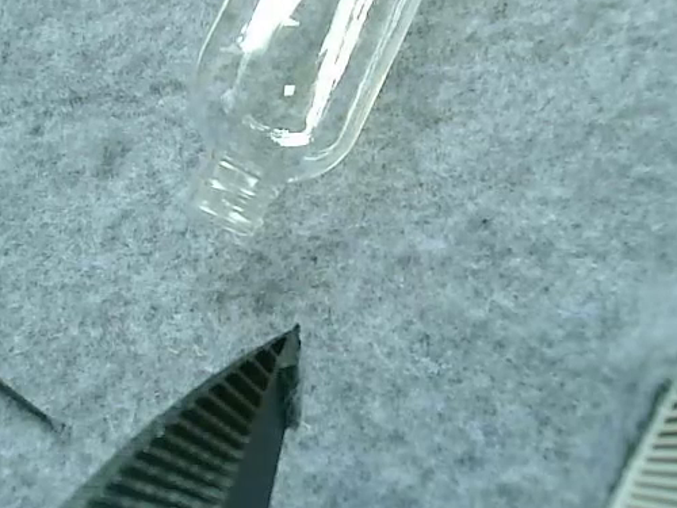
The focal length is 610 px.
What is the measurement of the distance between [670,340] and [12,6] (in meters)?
0.225

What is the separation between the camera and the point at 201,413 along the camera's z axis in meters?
0.101

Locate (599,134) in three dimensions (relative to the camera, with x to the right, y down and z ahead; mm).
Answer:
(60, -27, 144)

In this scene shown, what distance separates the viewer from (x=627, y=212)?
138 mm

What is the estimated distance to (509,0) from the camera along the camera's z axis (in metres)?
0.160

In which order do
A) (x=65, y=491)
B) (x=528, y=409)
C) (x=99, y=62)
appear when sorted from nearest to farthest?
1. (x=528, y=409)
2. (x=65, y=491)
3. (x=99, y=62)

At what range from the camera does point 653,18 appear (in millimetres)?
148

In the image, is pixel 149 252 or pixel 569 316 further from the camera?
pixel 149 252

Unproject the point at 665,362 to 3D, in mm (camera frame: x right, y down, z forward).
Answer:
(67, 22, 128)

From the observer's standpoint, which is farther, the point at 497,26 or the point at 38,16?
the point at 38,16

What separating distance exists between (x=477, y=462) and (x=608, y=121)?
0.083 metres

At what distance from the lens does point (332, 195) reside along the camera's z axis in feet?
0.518

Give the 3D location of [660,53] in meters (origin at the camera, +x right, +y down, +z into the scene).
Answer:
(0.075, -0.047, 0.146)

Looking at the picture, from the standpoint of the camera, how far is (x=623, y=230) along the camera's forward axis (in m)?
0.137

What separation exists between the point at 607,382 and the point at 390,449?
4.8cm

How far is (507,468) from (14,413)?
0.426 feet

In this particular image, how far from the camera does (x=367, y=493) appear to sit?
13.6 centimetres

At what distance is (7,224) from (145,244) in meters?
0.050

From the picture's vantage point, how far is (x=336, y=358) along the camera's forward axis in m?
0.146

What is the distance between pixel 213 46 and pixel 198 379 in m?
0.098

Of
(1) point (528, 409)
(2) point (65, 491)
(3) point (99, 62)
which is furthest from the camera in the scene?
(3) point (99, 62)

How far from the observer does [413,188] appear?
6.00 inches

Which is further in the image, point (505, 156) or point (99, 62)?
point (99, 62)
